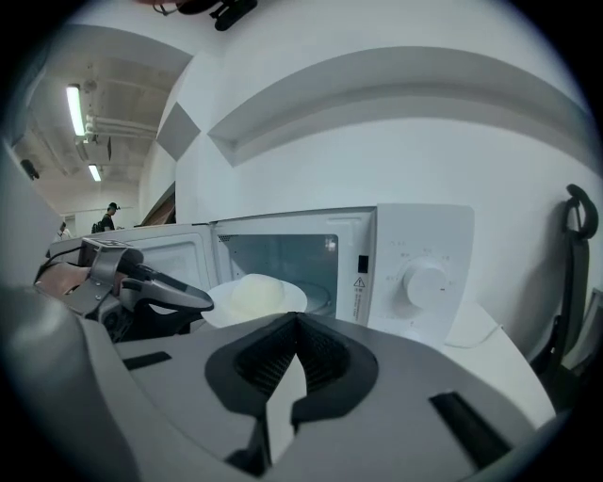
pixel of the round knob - (x=426, y=281)
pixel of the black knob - black knob not visible
